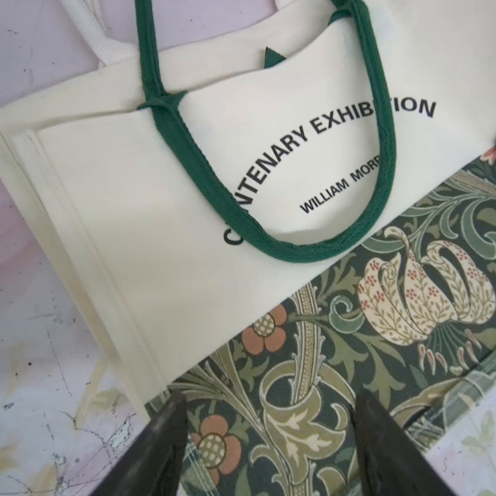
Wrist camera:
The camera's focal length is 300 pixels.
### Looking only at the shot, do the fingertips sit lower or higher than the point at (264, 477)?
higher

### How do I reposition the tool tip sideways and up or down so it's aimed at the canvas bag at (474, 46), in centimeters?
20.1 centimetres to the right, then 11.7 centimetres up

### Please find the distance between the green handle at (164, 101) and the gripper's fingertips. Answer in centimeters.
20.5 centimetres

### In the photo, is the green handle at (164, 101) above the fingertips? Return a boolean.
true

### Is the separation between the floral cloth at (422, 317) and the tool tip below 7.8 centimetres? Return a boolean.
false

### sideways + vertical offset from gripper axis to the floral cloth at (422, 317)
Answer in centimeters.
12.2 centimetres to the right, then 7.1 centimetres down

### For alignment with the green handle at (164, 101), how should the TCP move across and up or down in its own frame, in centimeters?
7.8 centimetres to the left, then 7.6 centimetres up

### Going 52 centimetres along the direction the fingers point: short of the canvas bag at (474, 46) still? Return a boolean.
false

